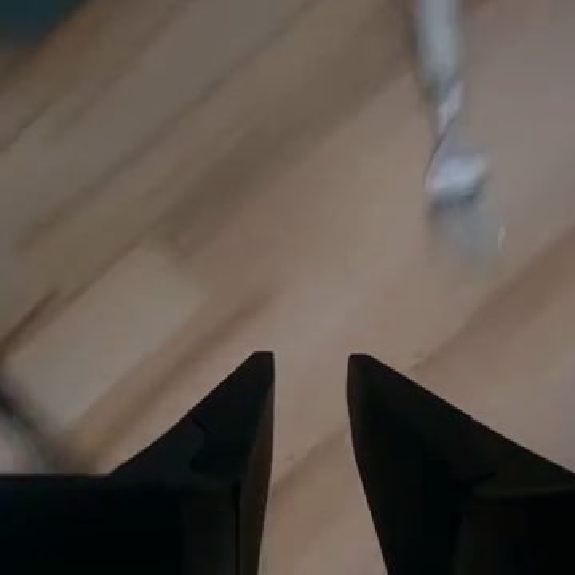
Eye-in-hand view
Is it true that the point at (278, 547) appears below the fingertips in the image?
Yes.
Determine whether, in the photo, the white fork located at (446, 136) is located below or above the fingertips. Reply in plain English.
The white fork located at (446, 136) appears above the fingertips in the photo.
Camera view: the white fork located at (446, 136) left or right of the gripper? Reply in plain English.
right
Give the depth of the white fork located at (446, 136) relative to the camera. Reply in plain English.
Somewhere near 23.9 centimeters.
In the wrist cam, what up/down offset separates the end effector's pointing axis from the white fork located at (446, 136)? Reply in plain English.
Moving 4.2 centimeters up aligns it.
